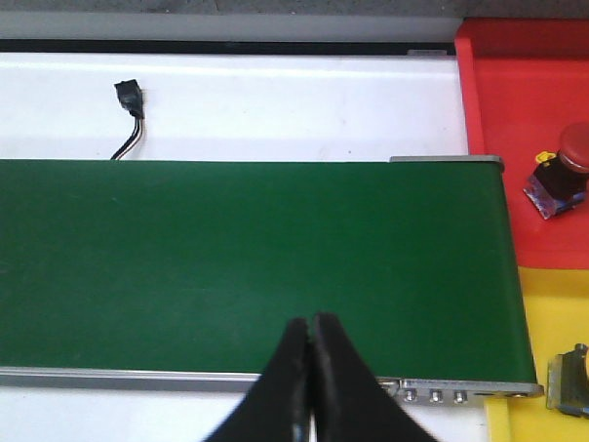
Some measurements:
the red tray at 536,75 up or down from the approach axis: Up
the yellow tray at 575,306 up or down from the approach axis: Down
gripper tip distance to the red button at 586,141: 0.298 m
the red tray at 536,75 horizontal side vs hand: Right
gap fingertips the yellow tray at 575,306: 0.308 m
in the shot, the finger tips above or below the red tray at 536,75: Below
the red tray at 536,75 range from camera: 0.458 m
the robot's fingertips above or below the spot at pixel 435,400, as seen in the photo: Above
